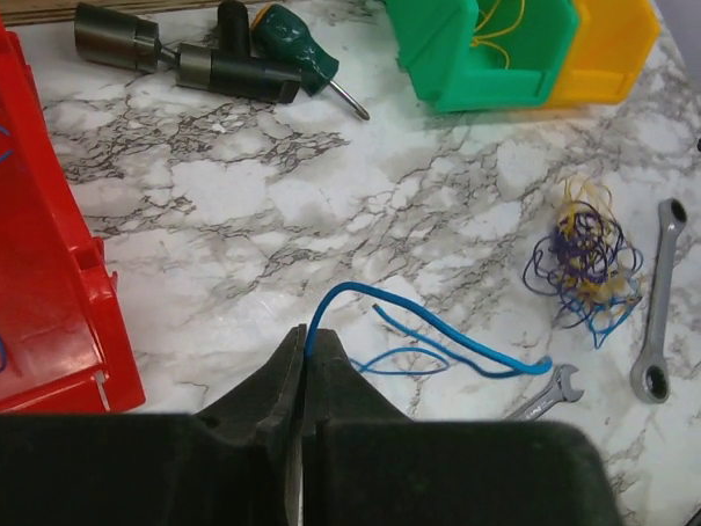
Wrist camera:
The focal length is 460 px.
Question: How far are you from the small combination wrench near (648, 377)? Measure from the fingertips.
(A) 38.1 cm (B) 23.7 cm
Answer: (A) 38.1 cm

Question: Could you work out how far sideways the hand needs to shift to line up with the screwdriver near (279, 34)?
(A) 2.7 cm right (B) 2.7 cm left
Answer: (B) 2.7 cm left

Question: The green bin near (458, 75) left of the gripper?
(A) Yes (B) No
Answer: (B) No

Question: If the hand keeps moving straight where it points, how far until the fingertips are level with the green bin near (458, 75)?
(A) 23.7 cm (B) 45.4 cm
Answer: (A) 23.7 cm

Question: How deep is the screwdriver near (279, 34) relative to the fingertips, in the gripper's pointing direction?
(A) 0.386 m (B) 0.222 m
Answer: (B) 0.222 m

